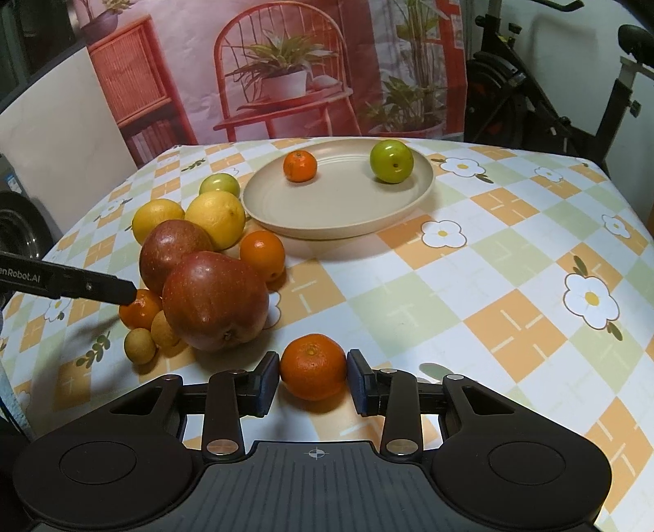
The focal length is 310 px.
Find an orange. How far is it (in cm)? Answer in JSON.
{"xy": [312, 366], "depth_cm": 13.3}
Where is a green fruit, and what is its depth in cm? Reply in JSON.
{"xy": [391, 159], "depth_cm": 27.9}
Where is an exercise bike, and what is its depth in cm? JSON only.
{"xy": [509, 111], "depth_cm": 85.8}
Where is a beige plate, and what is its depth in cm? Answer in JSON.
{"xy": [343, 202], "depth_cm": 29.6}
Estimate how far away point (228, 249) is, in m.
0.28
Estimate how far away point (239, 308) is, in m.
0.18
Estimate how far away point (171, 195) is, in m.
0.42
